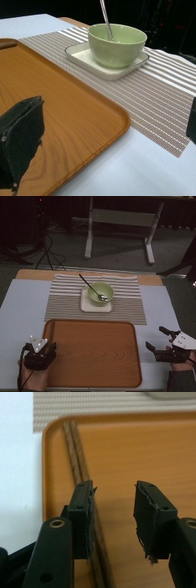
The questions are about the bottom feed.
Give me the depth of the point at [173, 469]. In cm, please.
18.1 cm.
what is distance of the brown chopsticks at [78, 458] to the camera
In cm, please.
17.6 cm.
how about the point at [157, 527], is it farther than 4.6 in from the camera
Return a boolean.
False
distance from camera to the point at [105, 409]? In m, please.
0.231 m.
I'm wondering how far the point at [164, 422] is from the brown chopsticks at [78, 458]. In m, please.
0.123 m.
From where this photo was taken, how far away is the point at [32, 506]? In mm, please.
150 mm.
